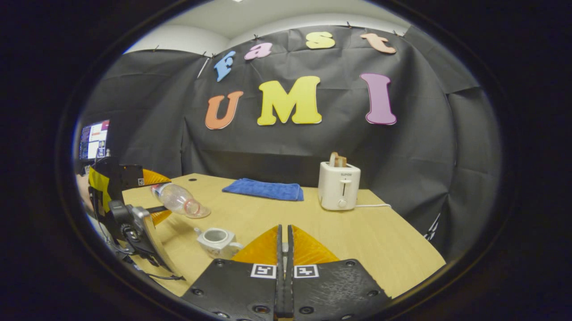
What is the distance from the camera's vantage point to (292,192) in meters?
0.647

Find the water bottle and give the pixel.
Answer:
[181, 206]

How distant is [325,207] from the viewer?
483 mm

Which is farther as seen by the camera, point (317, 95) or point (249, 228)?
point (317, 95)

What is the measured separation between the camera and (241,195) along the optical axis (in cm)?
62.1

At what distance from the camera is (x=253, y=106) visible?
2.632 feet

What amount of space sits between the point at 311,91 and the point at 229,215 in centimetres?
73.6

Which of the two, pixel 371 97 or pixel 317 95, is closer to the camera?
pixel 371 97

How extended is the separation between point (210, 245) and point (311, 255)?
188 mm

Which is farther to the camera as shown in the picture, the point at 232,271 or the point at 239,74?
the point at 239,74

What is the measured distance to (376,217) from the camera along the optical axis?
396 mm

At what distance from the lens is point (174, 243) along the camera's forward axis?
0.752ft

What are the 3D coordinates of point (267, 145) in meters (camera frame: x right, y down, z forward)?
(-0.088, -0.184, 0.793)

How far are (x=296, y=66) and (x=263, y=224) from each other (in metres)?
0.921

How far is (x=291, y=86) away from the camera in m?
0.675

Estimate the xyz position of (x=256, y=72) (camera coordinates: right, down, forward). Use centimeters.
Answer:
(-18.8, -78.9, 76.1)

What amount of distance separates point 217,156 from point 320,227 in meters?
0.868

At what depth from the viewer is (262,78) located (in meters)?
0.745
